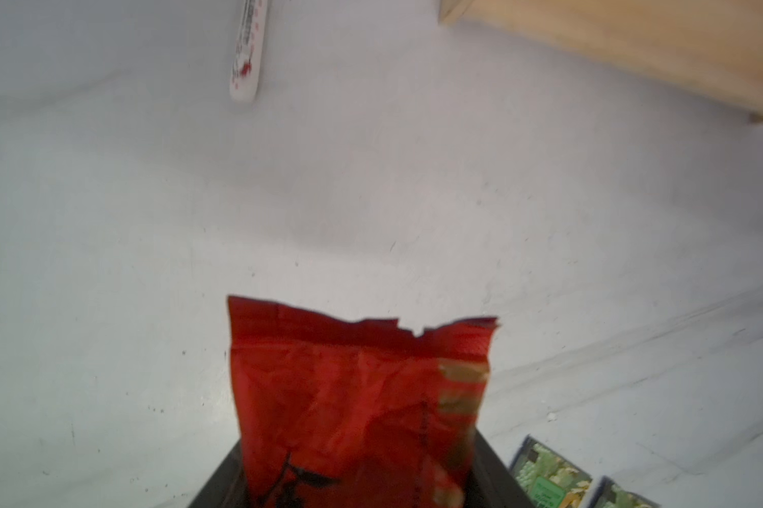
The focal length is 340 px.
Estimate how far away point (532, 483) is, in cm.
27.4
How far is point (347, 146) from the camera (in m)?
0.22
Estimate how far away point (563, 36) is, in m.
0.22
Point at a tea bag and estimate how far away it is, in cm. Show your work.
Pixel: (358, 408)
Endpoints: (237, 419), (473, 438)
Size in pixels = sqrt((473 - 237)**2 + (438 - 419)**2) = 237 px
True size ~ 4.7 cm
Depth = focal length * true size / size in pixels = 340 * 4.7 / 237 = 6.7 cm
